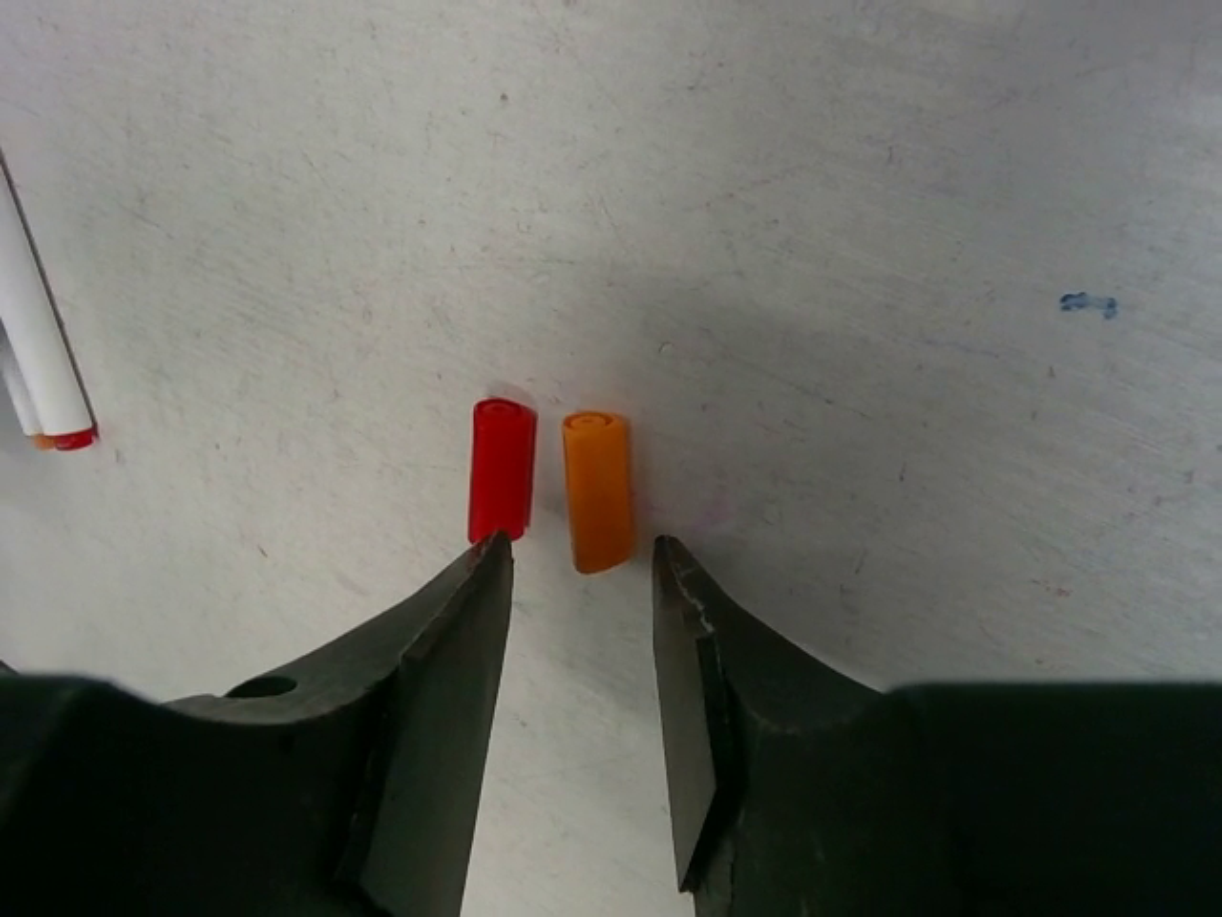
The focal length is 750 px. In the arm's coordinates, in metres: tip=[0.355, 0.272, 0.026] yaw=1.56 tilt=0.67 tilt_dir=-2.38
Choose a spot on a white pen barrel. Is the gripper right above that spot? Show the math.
White pen barrel: at (27, 314)
Going straight down, the gripper lands at: (581, 551)
Gap right in the picture: about -0.195 m
Gap up in the picture: about 0.026 m
Picture right, in the arm's axes = (cos(yaw), sin(yaw)) = (cos(1.56), sin(1.56)) = (0.011, 1.000)
Picture up, in the arm's axes = (-sin(yaw), cos(yaw)) = (-1.000, 0.011)
Move = gap right * picture right + gap up * picture up = -0.195 * (0.011, 1.000) + 0.026 * (-1.000, 0.011) = (-0.028, -0.195) m
Goal = tip + move = (0.355, 0.272) + (-0.028, -0.195) = (0.327, 0.077) m
Distance to move = sqrt((-0.028)^2 + (-0.195)^2) = 0.197 m
Lined up (within 0.02 m)? 0.197 >= 0.02, so no
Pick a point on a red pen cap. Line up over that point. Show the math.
Red pen cap: at (503, 425)
Going straight down, the gripper lands at: (581, 551)
Gap right in the picture: about -0.019 m
Gap up in the picture: about 0.023 m
Picture right, in the arm's axes = (cos(yaw), sin(yaw)) = (cos(1.56), sin(1.56)) = (0.011, 1.000)
Picture up, in the arm's axes = (-sin(yaw), cos(yaw)) = (-1.000, 0.011)
Move = gap right * picture right + gap up * picture up = -0.019 * (0.011, 1.000) + 0.023 * (-1.000, 0.011) = (-0.023, -0.019) m
Goal = tip + move = (0.355, 0.272) + (-0.023, -0.019) = (0.332, 0.253) m
Distance to move = sqrt((-0.023)^2 + (-0.019)^2) = 0.030 m
Lined up to begin with (within 0.02 m)? 0.030 >= 0.02, so no
